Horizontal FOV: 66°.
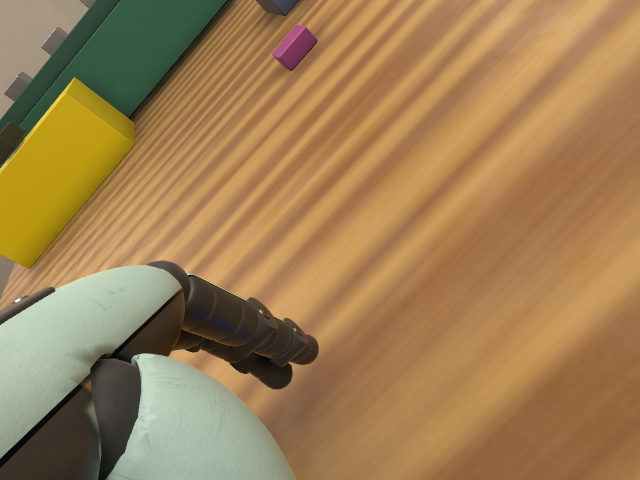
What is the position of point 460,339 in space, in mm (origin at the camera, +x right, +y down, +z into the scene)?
(52, 37, 183)

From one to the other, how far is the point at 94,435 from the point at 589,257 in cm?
15.9

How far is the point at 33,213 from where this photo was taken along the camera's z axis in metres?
0.840

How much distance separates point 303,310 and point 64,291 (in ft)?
0.583

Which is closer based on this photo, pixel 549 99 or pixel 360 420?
pixel 360 420

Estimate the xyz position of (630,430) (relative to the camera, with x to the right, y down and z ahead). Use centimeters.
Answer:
(8.3, 5.1, 13.1)

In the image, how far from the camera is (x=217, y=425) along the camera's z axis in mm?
75

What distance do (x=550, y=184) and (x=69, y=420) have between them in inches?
7.31

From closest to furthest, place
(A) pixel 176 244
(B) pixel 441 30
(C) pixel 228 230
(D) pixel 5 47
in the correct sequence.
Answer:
(B) pixel 441 30, (C) pixel 228 230, (A) pixel 176 244, (D) pixel 5 47

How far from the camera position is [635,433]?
13.0 cm

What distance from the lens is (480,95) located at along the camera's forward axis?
25.7cm

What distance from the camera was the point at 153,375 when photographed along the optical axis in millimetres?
75

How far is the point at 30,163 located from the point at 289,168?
0.634 metres

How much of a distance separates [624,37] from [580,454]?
17.4 centimetres

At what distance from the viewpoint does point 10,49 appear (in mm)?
2319

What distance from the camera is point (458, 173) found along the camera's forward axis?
0.770 ft

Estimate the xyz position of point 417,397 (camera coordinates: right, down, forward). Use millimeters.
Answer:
(36, 58, 182)

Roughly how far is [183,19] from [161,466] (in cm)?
102.8

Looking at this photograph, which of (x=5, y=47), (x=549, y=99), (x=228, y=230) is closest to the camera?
(x=549, y=99)

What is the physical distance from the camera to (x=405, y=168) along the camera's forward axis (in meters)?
0.266

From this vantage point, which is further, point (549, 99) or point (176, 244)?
point (176, 244)

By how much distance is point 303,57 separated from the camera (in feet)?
1.591

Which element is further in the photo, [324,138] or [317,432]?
[324,138]
